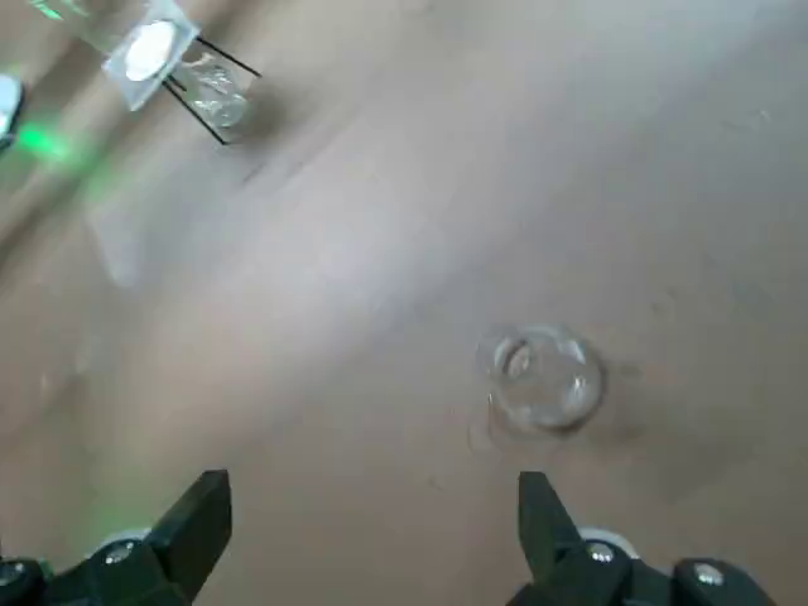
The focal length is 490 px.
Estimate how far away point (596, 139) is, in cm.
46.5
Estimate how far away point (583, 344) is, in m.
0.427
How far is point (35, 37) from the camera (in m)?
1.045
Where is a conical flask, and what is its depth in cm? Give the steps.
Location: (544, 375)
Endpoints: (487, 382), (604, 377)
Apparent span = √((604 - 487)² + (382 - 377)²) = 117 px
Actual span ≈ 10.2 cm
Distance from the camera = focal length · actual span / apparent span = 490 · 10.2 / 117 = 42.7 cm
